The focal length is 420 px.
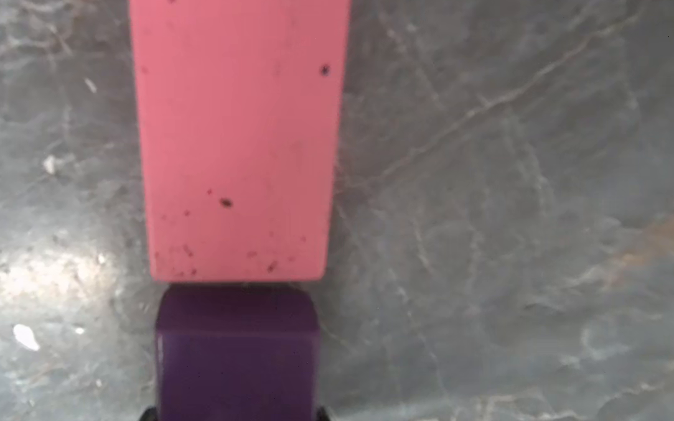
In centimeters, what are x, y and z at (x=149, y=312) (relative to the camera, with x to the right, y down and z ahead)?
(-4.0, 2.0, 8.2)

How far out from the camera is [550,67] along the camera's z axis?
0.082 metres

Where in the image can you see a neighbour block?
(239, 43)

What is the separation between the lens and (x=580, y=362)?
11.4 cm

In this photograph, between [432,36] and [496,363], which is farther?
[496,363]

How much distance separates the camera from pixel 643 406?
0.408 ft

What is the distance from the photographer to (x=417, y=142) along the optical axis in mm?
82

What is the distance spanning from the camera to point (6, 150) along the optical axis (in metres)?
0.063

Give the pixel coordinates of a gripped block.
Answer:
(235, 367)

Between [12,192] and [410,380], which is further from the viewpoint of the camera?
[410,380]

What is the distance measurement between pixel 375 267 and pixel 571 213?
1.54 inches

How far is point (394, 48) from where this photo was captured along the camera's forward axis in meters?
0.074

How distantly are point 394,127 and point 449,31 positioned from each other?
1.7 cm

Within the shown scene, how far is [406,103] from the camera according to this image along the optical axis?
78 millimetres

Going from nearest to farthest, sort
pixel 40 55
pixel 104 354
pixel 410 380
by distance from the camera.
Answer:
1. pixel 40 55
2. pixel 104 354
3. pixel 410 380

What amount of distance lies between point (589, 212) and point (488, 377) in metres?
0.041

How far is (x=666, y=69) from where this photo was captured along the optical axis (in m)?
0.087

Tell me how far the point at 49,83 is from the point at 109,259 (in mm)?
33

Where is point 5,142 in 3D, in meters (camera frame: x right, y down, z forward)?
(-0.058, -0.011, 0.062)
